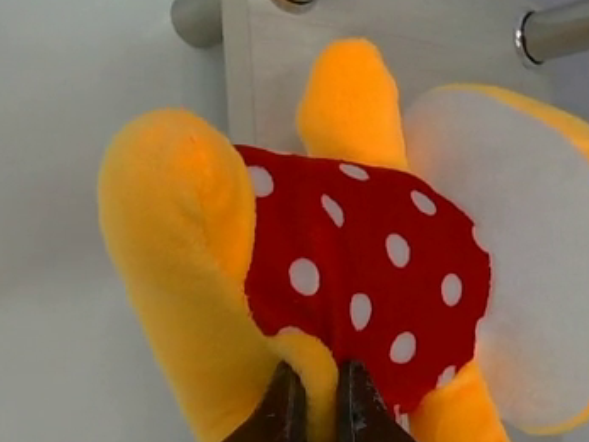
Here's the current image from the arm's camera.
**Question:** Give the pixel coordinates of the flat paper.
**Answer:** not in frame

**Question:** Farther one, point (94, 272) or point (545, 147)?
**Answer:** point (94, 272)

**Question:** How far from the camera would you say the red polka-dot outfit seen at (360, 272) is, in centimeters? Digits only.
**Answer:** 15.7

